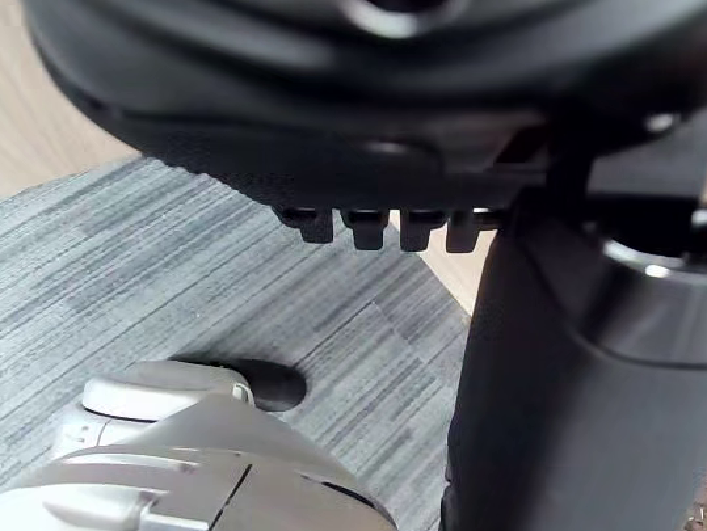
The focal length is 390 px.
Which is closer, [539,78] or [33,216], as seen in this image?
[539,78]

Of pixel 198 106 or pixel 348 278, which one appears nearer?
pixel 198 106

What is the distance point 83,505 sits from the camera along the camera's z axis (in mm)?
91

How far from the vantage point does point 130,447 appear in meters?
0.117

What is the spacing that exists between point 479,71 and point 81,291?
637 mm

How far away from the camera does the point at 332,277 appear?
615 millimetres

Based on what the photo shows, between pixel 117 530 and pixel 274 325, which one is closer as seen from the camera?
pixel 117 530

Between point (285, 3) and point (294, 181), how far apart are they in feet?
0.089

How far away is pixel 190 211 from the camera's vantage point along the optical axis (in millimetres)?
605

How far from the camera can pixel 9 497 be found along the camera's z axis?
0.317 feet

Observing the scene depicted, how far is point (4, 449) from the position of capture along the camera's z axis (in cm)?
49.9

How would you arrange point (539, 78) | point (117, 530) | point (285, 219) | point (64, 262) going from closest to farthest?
point (539, 78) < point (117, 530) < point (285, 219) < point (64, 262)

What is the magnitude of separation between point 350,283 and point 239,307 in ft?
0.547

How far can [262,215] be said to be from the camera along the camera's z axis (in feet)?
2.034

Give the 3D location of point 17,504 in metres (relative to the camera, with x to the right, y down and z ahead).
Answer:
(-0.078, 0.056, 0.093)

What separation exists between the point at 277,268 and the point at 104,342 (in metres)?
0.242

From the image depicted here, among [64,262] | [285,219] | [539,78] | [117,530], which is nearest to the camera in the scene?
[539,78]

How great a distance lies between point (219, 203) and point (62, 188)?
0.199 meters

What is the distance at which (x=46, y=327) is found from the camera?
54.0cm

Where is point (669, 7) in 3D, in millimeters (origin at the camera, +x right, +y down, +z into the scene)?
(29, -24, 34)

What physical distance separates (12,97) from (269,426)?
0.426 m

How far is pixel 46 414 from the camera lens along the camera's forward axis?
1.690ft

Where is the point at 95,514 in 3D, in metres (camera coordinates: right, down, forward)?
(-0.058, 0.056, 0.089)
